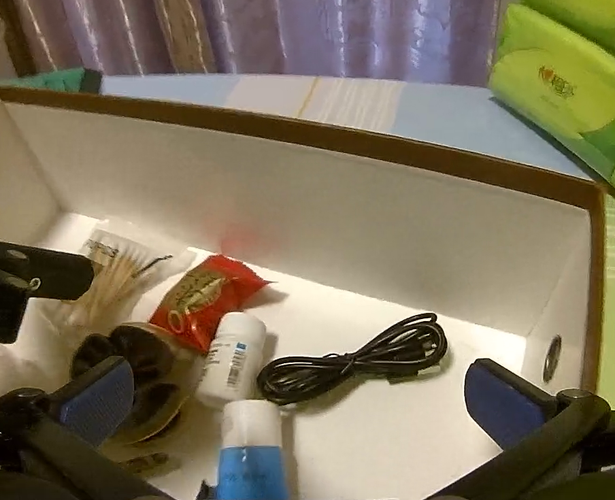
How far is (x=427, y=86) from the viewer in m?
0.410

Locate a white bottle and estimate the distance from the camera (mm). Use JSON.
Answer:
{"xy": [237, 356], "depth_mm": 242}

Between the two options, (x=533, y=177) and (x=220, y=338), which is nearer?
(x=533, y=177)

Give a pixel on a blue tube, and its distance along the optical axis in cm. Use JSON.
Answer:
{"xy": [252, 458], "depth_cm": 20.8}

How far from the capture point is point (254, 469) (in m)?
0.206

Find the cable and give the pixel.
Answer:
(356, 359)

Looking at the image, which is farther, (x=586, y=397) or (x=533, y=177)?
(x=533, y=177)

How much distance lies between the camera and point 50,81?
1.371ft

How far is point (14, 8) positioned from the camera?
3.965 ft

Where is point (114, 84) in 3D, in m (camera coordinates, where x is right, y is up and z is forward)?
(-0.192, 0.164, 0.462)

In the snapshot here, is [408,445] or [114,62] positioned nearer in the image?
[408,445]

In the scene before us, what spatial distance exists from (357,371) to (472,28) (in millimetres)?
1156

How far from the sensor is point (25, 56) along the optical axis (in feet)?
4.436

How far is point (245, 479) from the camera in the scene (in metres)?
0.204

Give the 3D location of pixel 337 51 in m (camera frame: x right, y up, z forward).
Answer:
(0.082, 0.530, 1.286)

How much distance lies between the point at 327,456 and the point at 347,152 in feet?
0.463

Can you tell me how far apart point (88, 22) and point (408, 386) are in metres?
1.396

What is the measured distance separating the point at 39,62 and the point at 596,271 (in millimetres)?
1681

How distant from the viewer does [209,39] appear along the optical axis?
1.241 metres

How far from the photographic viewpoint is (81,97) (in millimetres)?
241
